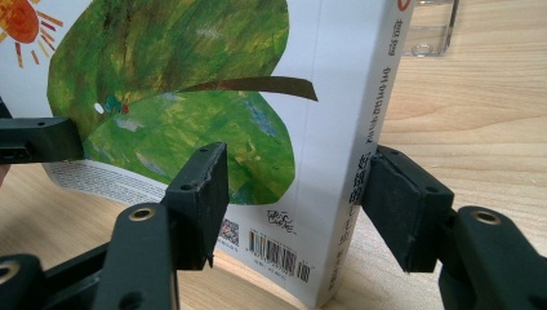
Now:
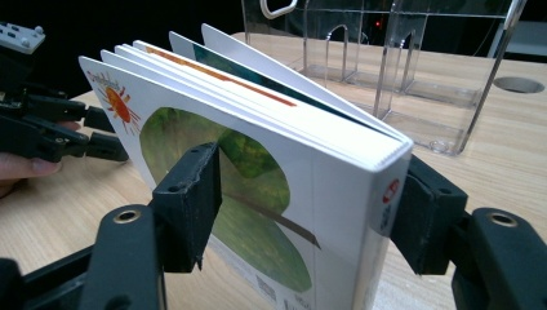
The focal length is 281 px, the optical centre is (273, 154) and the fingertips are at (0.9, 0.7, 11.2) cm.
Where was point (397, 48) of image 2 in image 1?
out of view
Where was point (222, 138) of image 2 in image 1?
[136, 67]
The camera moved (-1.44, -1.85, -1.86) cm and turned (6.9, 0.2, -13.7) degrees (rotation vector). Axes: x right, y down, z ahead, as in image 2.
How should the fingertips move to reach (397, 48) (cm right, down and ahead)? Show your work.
Match in image 1: out of view, so can't triangulate
Estimated depth ≈ 26.4 cm
Right of the camera ≈ 11.8 cm
Down from the camera ≈ -10.1 cm
From the fingertips = (right, down, depth) - fingertips = (11.8, -10.1, 26.4) - (0.9, 0.7, 11.2) = (10.9, -10.8, 15.2) cm
Between the fingers? no
